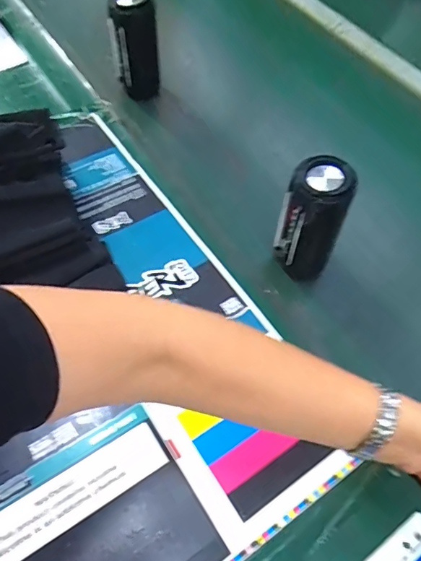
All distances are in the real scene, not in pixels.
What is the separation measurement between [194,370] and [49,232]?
10.62 inches

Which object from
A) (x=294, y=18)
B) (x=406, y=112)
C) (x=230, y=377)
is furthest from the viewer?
(x=294, y=18)

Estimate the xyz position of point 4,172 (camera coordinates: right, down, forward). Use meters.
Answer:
(-0.219, -0.115, 0.484)

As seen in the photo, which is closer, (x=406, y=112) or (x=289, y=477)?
(x=289, y=477)

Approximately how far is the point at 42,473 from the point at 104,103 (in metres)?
0.486

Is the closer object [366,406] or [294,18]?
[366,406]

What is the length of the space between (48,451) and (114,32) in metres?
0.517

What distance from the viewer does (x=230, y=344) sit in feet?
0.993

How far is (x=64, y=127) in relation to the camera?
0.632 metres

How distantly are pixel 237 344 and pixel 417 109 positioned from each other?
0.596m

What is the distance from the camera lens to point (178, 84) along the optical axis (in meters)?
0.732

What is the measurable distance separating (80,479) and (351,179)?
362mm

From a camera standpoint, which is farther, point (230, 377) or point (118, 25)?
point (118, 25)

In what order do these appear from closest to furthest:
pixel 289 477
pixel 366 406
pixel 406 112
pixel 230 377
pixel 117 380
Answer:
1. pixel 117 380
2. pixel 230 377
3. pixel 366 406
4. pixel 289 477
5. pixel 406 112

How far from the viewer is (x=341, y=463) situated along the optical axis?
1.379ft

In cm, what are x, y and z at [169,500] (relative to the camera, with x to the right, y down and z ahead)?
(-3.5, 18.6, 39.3)

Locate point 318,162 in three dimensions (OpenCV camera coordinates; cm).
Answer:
(10.6, -11.6, 44.6)

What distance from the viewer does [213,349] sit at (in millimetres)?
299

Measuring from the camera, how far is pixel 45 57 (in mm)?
665

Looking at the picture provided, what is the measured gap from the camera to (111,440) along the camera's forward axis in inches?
16.31

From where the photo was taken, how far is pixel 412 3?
48.47 inches

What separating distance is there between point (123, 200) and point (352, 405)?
36.9 centimetres

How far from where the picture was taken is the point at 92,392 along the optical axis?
0.881ft
